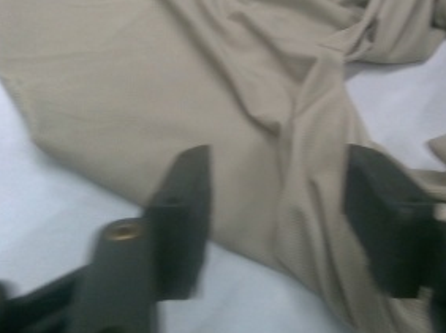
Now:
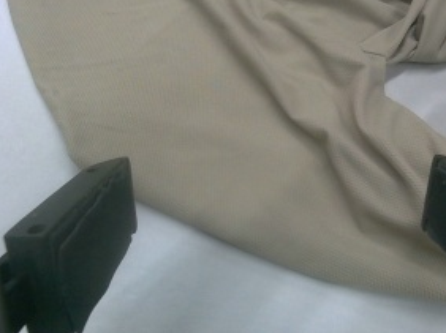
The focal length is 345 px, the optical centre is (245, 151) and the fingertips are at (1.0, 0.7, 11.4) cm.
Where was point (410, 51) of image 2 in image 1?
[365, 51]
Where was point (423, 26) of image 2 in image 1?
[377, 29]
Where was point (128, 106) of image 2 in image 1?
[94, 96]
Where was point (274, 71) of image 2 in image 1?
[236, 69]
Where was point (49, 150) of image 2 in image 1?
[13, 138]
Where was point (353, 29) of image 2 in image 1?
[312, 29]
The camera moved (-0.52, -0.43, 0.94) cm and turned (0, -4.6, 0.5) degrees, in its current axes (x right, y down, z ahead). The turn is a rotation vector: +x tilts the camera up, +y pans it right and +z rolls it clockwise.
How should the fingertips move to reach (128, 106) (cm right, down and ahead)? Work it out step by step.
In image 1: (94, 96)
Lens distortion: small
Corrected for the turn = (94, 96) rotated by (0, 4.6, -0.5) degrees = (125, 99)
Parallax in y = 99 - 106 = -7 px, too small to triangulate
Depth: about 17.0 cm
Right of the camera = (x - centre x) * depth / focal length = (128 - 245) * 17.0 / 345 = -5.8 cm
Down from the camera = (y - centre y) * depth / focal length = (106 - 151) * 17.0 / 345 = -2.2 cm
From the fingertips = (right, down, depth) - fingertips = (-5.8, -2.2, 17.0) - (1.0, 0.7, 11.4) = (-6.8, -2.9, 5.6) cm
If I closed now, would that point be between the fingertips? no
